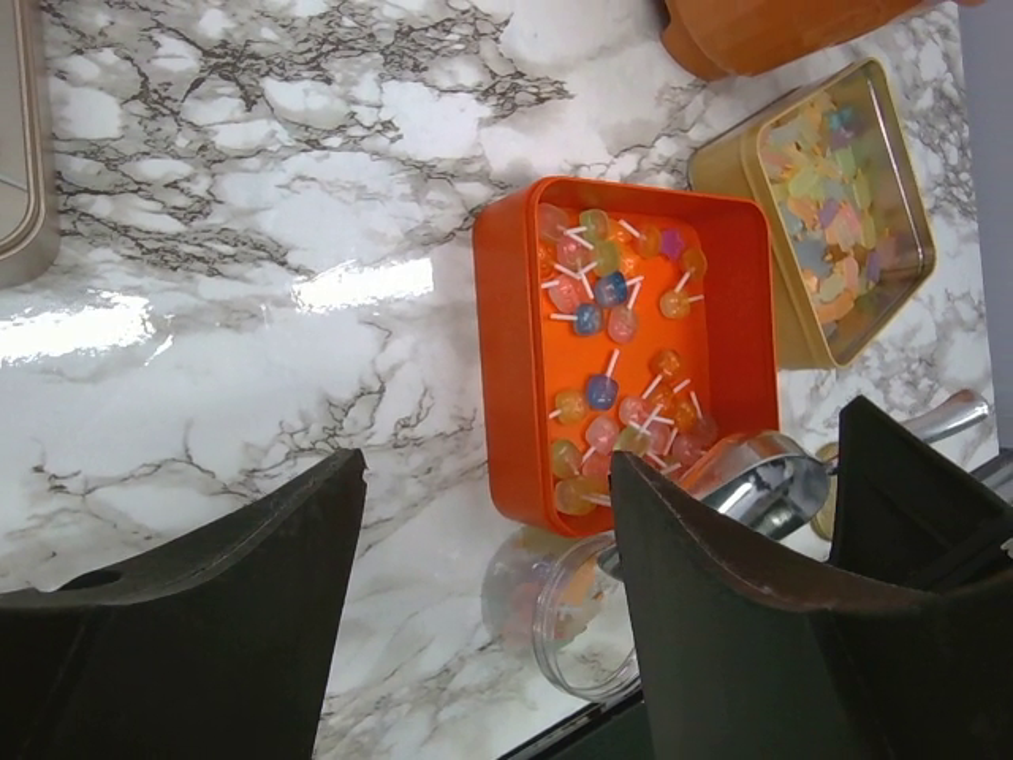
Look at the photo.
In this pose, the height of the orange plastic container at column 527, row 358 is 5 cm.
